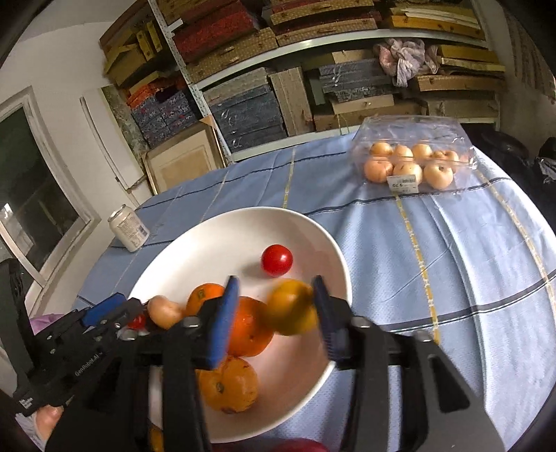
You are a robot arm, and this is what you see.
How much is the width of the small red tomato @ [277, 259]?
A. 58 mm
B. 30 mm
B
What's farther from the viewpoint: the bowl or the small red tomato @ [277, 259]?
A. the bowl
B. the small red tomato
A
